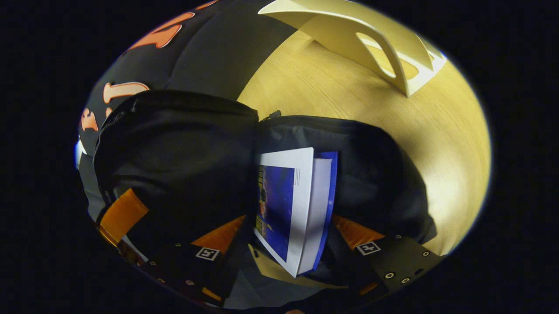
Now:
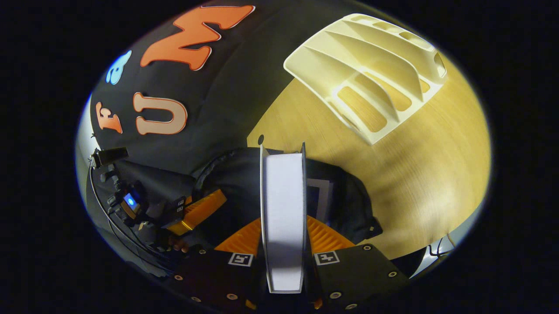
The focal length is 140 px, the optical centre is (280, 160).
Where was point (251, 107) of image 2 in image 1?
[227, 81]
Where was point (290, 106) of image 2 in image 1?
[273, 70]
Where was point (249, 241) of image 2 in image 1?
on the gripper
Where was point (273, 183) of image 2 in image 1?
moved
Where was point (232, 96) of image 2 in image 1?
[202, 67]
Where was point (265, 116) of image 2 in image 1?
[245, 90]
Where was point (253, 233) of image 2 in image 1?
on the gripper
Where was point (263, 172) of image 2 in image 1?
moved
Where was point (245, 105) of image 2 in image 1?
[219, 78]
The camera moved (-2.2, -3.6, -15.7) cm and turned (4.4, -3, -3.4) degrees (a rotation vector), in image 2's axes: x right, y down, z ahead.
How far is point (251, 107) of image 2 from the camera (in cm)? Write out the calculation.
Match in image 1: (227, 81)
Lens distortion: too large to triangulate
Depth ≈ 62.7 cm
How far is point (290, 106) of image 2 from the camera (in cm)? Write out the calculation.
Match in image 1: (273, 70)
Lens distortion: too large to triangulate
Depth ≈ 52.4 cm
